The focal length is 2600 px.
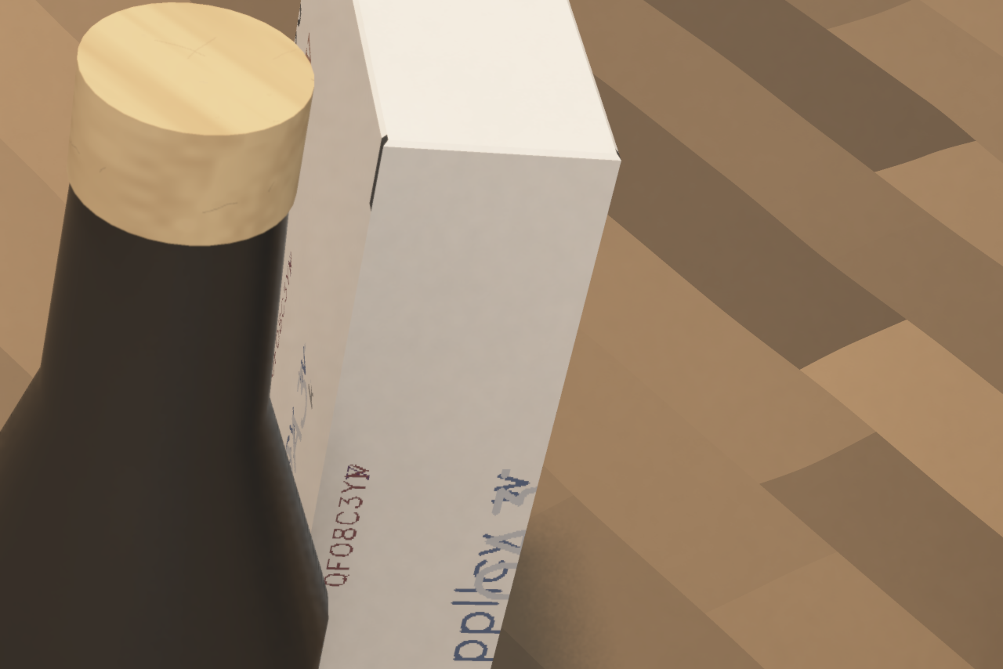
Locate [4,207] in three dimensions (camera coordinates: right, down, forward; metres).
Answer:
(-0.130, -0.033, 0.679)

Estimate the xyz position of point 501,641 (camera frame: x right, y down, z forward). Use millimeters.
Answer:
(0, 70, 588)

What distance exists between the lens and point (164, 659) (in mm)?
359

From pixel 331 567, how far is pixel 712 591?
0.154m

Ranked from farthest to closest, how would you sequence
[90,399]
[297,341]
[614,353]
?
[614,353]
[297,341]
[90,399]

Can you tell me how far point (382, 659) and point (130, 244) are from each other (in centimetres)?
18.9

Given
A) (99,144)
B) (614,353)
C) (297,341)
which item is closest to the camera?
(99,144)

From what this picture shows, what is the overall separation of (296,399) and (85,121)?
18.0cm

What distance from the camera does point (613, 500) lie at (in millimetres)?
633

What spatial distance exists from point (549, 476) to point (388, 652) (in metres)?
0.141

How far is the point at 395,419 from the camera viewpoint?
1.518ft

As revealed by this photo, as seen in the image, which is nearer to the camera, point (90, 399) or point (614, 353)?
point (90, 399)

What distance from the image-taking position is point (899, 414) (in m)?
0.680

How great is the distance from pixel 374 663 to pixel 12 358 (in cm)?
17.2

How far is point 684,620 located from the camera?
604mm

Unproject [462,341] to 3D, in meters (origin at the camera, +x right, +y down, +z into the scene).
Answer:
(-0.007, 0.001, 0.454)

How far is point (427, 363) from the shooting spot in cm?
45.5

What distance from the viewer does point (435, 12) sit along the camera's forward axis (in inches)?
18.03

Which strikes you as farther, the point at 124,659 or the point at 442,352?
the point at 442,352

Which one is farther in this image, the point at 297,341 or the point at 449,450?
the point at 297,341

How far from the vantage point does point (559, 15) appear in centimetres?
46.5

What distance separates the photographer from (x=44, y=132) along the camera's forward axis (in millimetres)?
709

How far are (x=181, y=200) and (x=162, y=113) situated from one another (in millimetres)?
11
